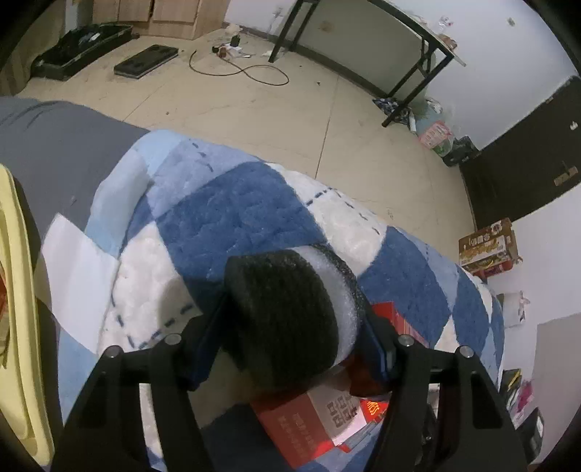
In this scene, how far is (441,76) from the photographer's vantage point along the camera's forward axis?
987 millimetres

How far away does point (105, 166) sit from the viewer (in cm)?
12.7

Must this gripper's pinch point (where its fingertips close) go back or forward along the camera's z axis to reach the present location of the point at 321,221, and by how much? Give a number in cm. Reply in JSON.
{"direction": "forward", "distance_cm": 3.7}

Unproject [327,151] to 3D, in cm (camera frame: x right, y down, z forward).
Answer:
(16.7, -36.8, 88.7)

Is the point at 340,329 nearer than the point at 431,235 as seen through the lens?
Yes

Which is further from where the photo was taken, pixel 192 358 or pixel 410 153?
pixel 410 153

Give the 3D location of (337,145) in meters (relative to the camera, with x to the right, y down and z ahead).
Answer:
(0.219, -0.417, 0.924)

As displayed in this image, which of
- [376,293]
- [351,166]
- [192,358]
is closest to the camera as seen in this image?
[192,358]

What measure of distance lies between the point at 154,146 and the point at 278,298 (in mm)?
152

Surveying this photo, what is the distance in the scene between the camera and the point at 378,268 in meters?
0.171

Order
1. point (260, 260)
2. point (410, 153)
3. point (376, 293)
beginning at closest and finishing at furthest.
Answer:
1. point (260, 260)
2. point (376, 293)
3. point (410, 153)

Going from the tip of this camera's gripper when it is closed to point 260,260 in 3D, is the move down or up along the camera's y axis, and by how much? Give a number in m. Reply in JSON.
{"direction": "up", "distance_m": 0.026}

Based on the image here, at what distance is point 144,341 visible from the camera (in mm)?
109

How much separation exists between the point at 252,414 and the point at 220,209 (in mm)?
138

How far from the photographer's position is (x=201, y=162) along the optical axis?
0.153 meters

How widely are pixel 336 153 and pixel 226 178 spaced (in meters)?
0.850

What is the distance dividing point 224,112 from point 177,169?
2.565ft

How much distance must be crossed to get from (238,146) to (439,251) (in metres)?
1.077

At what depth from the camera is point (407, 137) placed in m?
1.264

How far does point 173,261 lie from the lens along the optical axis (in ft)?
0.422

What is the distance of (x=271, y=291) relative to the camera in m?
0.083

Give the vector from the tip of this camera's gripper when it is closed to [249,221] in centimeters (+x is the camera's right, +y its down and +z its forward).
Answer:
(-2.6, -4.7, 2.2)

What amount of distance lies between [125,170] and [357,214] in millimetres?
189

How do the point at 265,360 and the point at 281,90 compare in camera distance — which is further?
the point at 281,90

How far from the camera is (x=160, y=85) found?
70.1 centimetres

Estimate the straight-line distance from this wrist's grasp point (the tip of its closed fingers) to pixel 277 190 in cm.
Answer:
7.9

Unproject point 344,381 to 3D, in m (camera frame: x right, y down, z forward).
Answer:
(0.034, 0.086, 0.112)
